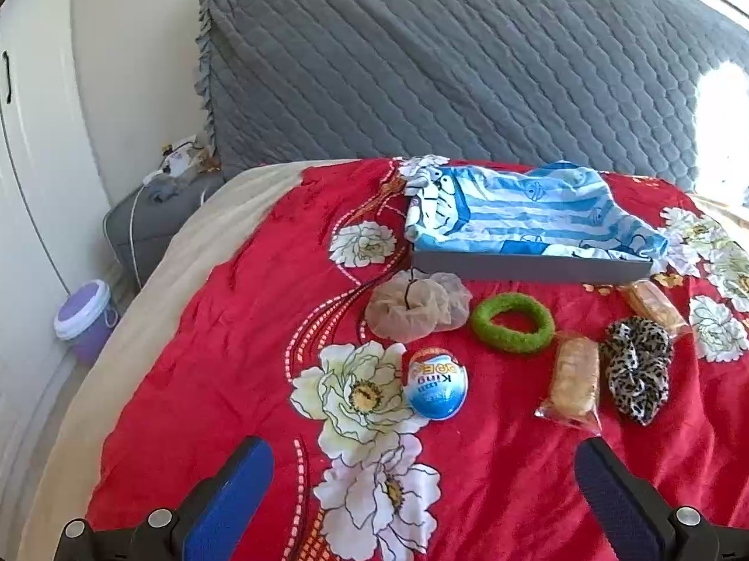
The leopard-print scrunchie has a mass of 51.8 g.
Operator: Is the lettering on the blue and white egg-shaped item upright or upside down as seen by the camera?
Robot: The lettering is upside down.
Operator: Can you tell whether the chocolate egg near <437, 385> is broader than 30 mm? True or false?
Robot: True
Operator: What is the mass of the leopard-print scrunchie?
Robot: The leopard-print scrunchie has a mass of 51.8 g.
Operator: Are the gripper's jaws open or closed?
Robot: The gripper is open.
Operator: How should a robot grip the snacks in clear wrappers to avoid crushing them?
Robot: Gently, with light pressure
